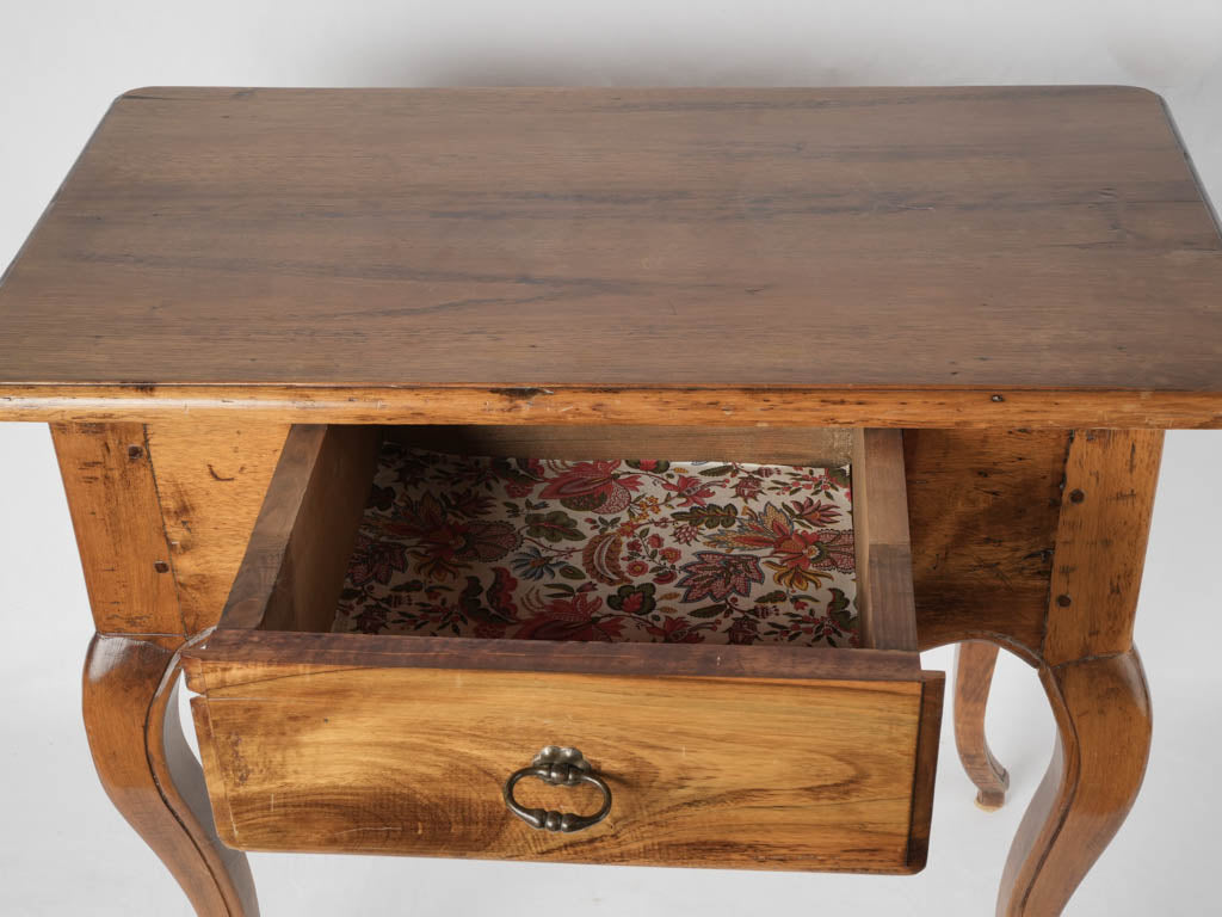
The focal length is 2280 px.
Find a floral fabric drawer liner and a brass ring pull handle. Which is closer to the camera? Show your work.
Floral fabric drawer liner: pixel (605, 553), depth ≈ 157.6 cm
Brass ring pull handle: pixel (557, 775), depth ≈ 129.0 cm
Compare the depths: 129.0 < 157.6
Closer: brass ring pull handle
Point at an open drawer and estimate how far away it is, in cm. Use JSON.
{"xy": [575, 653], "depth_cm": 126.4}
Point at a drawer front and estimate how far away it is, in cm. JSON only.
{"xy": [629, 737], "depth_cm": 128.3}
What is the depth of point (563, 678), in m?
1.258
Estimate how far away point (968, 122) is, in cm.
160.4
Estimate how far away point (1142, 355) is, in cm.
134.0
